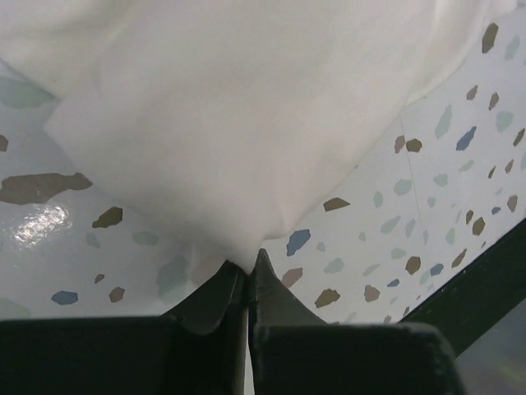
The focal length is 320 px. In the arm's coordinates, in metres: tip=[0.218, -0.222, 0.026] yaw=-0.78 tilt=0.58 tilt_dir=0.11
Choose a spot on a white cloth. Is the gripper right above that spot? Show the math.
White cloth: at (219, 115)
Where the gripper would land: (239, 237)
Error right in the picture ≈ -0.007 m
Error up in the picture ≈ 0.060 m
Picture right, in the arm's axes = (cos(yaw), sin(yaw)) = (cos(-0.78), sin(-0.78)) = (0.711, -0.703)
Picture up, in the arm's axes = (-sin(yaw), cos(yaw)) = (0.703, 0.711)
Move = error right × picture right + error up × picture up = -0.007 × (0.711, -0.703) + 0.060 × (0.703, 0.711) = (0.037, 0.048) m
Goal = tip + move = (0.218, -0.222) + (0.037, 0.048) = (0.255, -0.174) m
Length of the move = √(0.037² + 0.048²) = 0.061 m
Lined up (within 0.02 m)? 0.061 ≥ 0.02, so no
